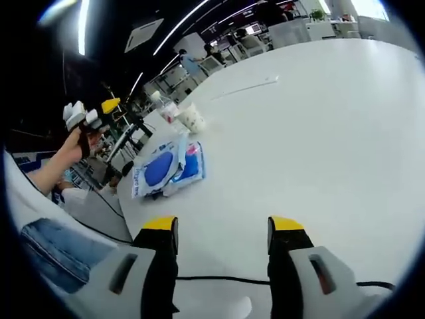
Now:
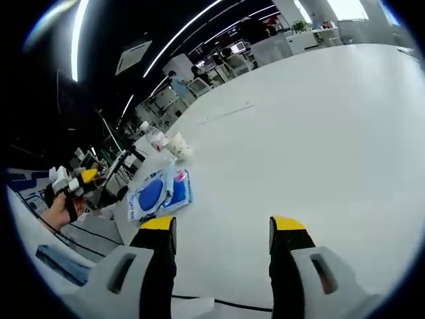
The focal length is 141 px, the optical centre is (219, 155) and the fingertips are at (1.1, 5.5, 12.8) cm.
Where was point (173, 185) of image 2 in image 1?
[185, 157]
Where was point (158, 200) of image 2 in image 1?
[167, 174]
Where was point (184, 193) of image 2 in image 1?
[196, 167]
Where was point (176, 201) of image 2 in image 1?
[187, 175]
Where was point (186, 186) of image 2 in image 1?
[199, 160]
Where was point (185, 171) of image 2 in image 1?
[198, 144]
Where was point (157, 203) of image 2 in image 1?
[166, 177]
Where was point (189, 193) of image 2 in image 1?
[202, 167]
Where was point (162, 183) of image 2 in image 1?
[172, 156]
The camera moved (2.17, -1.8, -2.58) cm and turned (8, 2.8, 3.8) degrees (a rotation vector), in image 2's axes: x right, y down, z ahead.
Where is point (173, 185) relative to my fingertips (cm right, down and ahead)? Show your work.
Same point in image 1: (185, 157)
Lens distortion: small
With the camera's turn undone = (185, 157) rotated by (-8, -2.8, -3.8) degrees = (178, 180)
Shift in x = 178 - 173 = 5 px, too small to triangulate
Estimated depth ≈ 29.9 cm
Right of the camera ≈ -10.3 cm
Down from the camera ≈ 6.7 cm
Offset = (right, down, depth) - fingertips = (-10.3, 6.7, 29.9) - (1.1, 5.5, 12.8) = (-11.4, 1.2, 17.1) cm
Between the fingers? no
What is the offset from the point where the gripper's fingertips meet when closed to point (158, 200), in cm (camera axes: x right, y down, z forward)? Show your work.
Same point in image 1: (167, 174)
Lens distortion: small
With the camera's turn undone = (167, 174) rotated by (-8, -2.8, -3.8) degrees = (159, 199)
Shift in x = 159 - 158 = 1 px, too small to triangulate
Estimated depth ≈ 30.4 cm
Right of the camera ≈ -14.7 cm
Down from the camera ≈ 10.8 cm
Offset = (right, down, depth) - fingertips = (-14.7, 10.8, 30.4) - (1.1, 5.5, 12.8) = (-15.8, 5.3, 17.6) cm
Between the fingers? no
